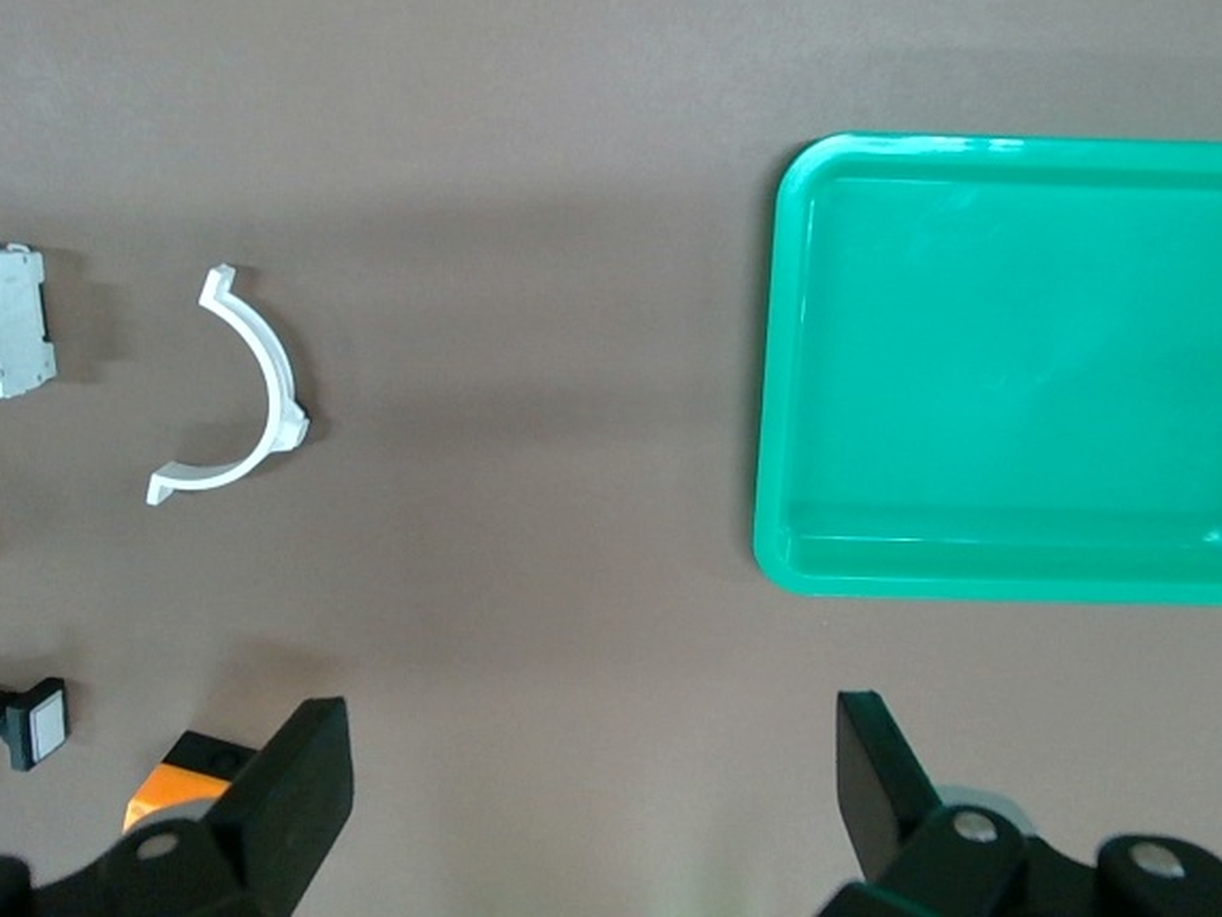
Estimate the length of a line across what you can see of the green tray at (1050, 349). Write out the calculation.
True size ≈ 26.7 cm
Edge pixels: (1038, 600), (1049, 139)
Apparent size = √((1049 - 1038)² + (600 - 139)²) = 461 px
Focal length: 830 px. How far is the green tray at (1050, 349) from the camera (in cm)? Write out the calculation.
Distance = focal length × true size / apparent size = 830 × 26.7 / 461 = 48.1 cm
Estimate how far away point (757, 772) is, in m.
0.58
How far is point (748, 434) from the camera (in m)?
0.50
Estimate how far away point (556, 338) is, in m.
0.48
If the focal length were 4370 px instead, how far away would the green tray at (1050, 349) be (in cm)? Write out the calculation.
Distance = focal length × true size / apparent size = 4370 × 26.7 / 461 = 253.1 cm
